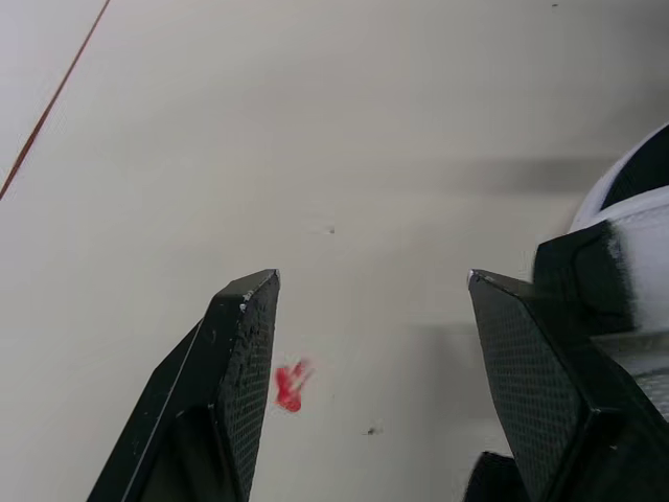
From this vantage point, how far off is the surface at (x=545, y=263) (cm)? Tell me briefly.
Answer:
Depth: 9.7 cm.
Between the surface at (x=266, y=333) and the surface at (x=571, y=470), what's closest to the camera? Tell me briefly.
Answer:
That's the surface at (x=571, y=470).
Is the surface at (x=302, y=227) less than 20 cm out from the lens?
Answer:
yep
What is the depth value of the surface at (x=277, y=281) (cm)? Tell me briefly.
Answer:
I'd estimate 10.9 cm.
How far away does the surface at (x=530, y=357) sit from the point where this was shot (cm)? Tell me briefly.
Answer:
Maybe 7.1 cm.
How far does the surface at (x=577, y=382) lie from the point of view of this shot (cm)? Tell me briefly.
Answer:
Its depth is about 6.0 cm.
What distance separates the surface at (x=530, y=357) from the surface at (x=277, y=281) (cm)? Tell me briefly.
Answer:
Around 6.3 cm, point to point.
